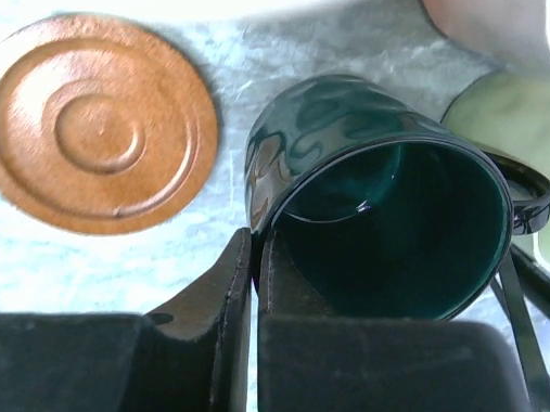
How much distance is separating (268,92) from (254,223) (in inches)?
4.09

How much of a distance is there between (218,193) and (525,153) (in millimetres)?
155

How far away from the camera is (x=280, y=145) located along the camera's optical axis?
0.153m

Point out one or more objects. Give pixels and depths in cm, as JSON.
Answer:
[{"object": "dark green mug", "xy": [376, 201], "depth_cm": 20.6}, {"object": "brown saucer", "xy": [93, 123], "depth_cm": 19.8}]

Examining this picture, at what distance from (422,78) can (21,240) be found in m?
0.235

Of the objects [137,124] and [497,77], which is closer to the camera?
[137,124]

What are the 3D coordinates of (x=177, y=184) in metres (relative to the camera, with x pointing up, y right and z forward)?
(0.011, -0.050, 0.221)

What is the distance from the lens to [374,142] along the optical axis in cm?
12.0

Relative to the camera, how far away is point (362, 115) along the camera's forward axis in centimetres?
14.1

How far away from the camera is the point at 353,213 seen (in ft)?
0.688

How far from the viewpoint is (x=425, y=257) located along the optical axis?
0.562 ft

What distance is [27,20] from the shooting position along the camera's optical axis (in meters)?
0.175

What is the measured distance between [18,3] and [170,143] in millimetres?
85

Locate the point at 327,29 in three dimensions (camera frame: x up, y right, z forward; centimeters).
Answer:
(8.7, 2.6, 20.7)

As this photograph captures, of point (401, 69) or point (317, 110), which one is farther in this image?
point (401, 69)

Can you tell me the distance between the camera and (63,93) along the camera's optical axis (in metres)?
0.187

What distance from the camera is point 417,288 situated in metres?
0.165

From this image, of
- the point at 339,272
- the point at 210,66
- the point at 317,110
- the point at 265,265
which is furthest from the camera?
the point at 210,66
